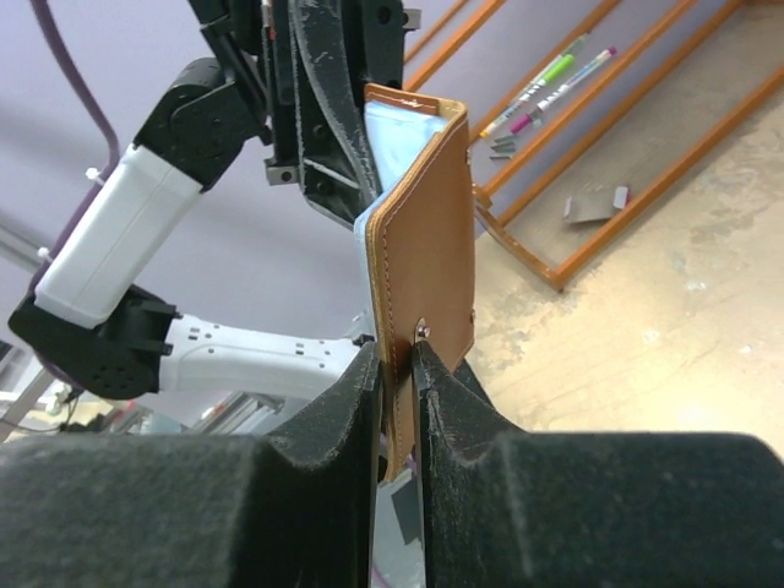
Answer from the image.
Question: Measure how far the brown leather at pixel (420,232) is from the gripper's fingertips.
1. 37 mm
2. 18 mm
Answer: 1

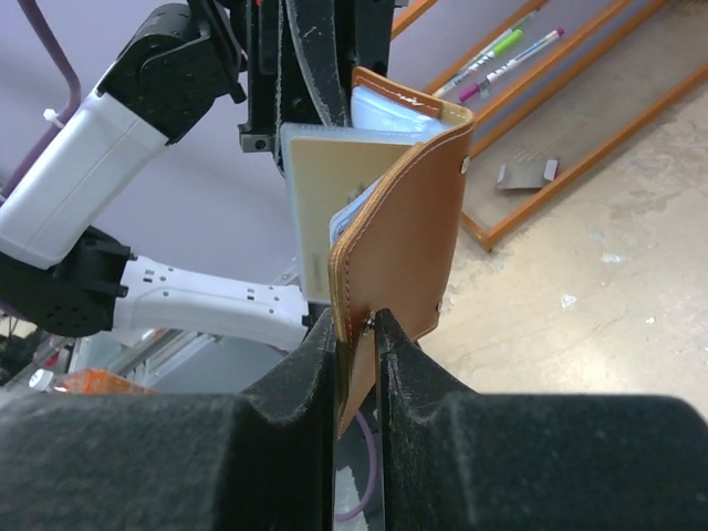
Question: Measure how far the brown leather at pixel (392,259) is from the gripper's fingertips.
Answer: 23 mm

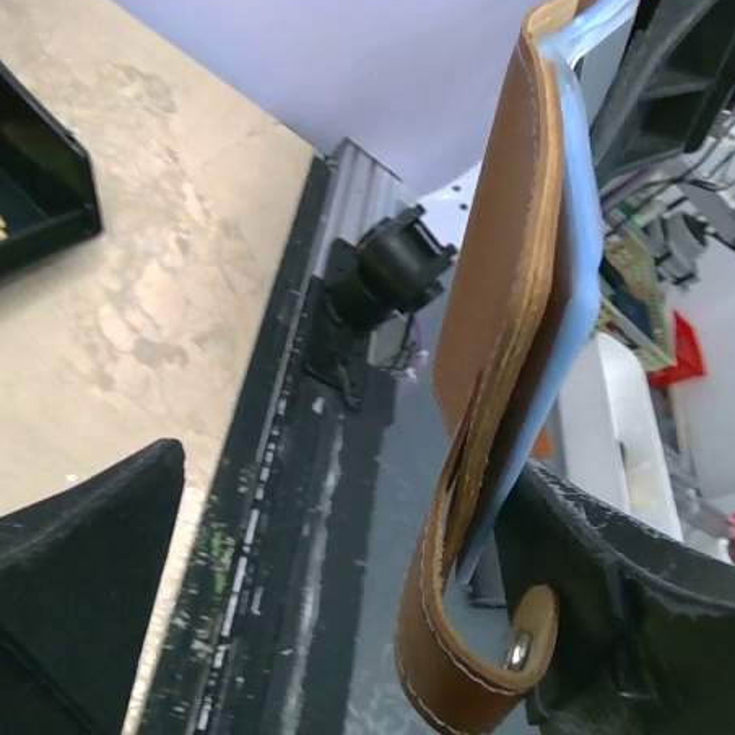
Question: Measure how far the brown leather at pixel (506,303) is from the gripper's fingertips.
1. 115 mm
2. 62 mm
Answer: 2

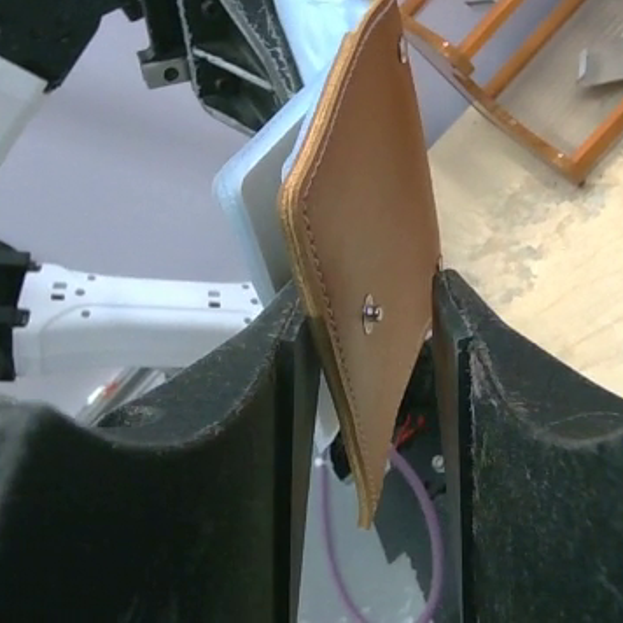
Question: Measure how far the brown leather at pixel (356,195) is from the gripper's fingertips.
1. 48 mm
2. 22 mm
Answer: 2

